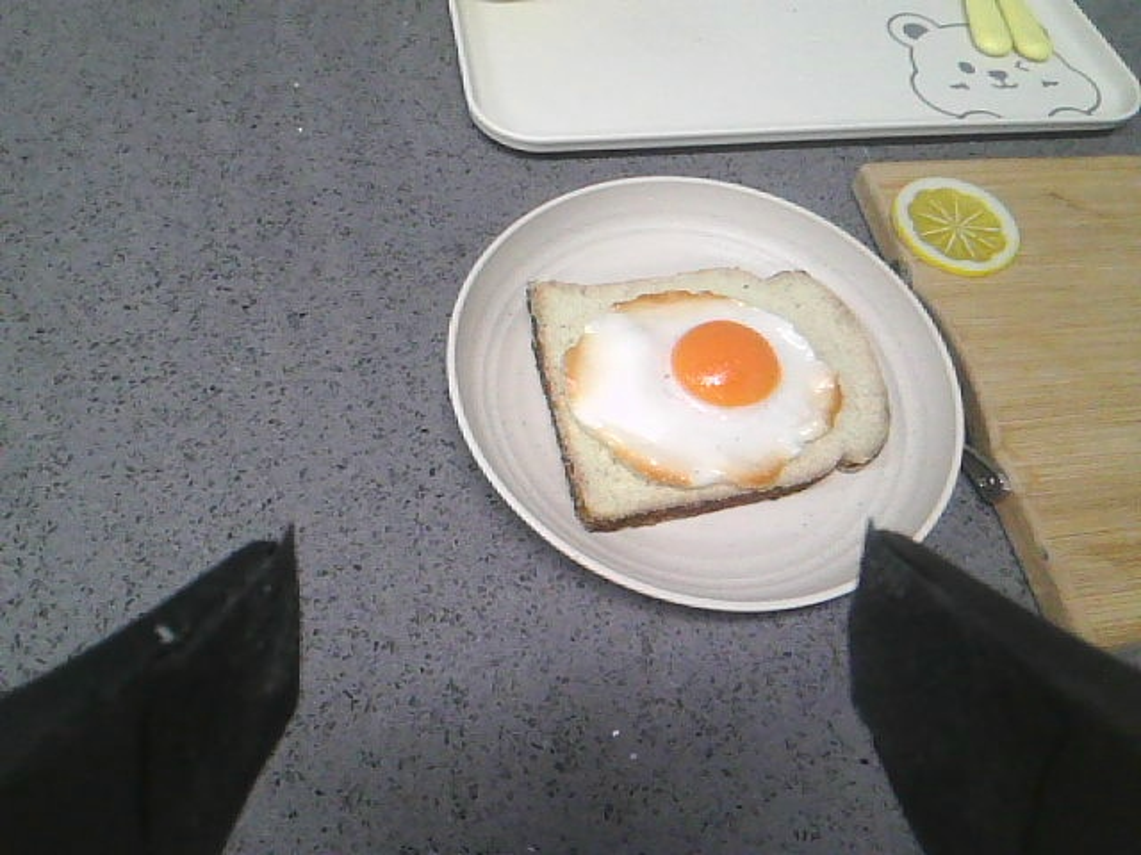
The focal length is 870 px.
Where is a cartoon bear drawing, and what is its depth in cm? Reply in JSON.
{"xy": [965, 81], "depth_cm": 48.8}
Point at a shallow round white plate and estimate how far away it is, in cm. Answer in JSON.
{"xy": [787, 553], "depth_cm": 31.7}
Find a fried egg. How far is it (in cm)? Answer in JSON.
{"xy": [703, 390], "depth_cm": 32.6}
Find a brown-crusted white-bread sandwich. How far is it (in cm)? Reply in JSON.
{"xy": [615, 497], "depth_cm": 30.6}
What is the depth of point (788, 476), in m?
0.320
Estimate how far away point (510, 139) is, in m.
0.413
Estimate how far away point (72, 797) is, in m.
0.066
